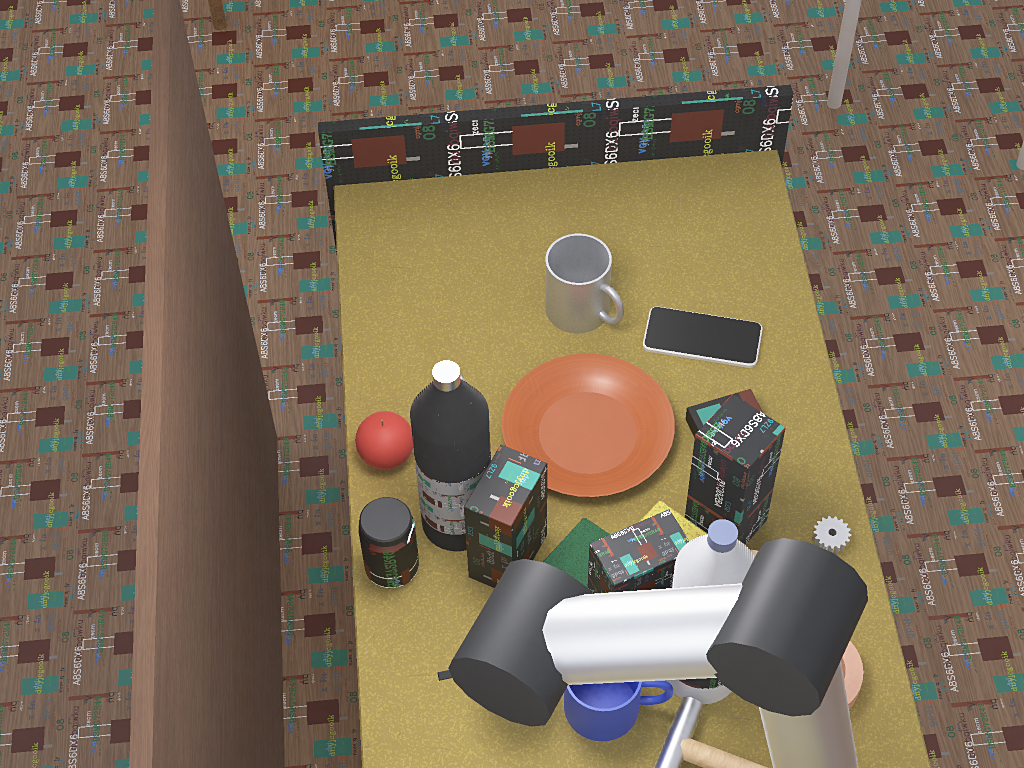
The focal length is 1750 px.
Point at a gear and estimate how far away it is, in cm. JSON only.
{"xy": [831, 535], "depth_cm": 212.2}
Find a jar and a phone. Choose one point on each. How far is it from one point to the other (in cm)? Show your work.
Jar: at (388, 542), depth ≈ 200.2 cm
Phone: at (702, 337), depth ≈ 228.9 cm
Gap in the image plane ≈ 45.8 cm
Depth gap = 228.9 - 200.2 = 28.7 cm
Total distance = √(gap in the image plane² + depth gap²) = √(45.8² + 28.7²) = 54.0 cm
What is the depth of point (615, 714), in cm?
192.0
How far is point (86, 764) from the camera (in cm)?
265.6
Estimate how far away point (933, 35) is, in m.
3.535
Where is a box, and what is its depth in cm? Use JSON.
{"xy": [734, 468], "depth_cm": 196.0}
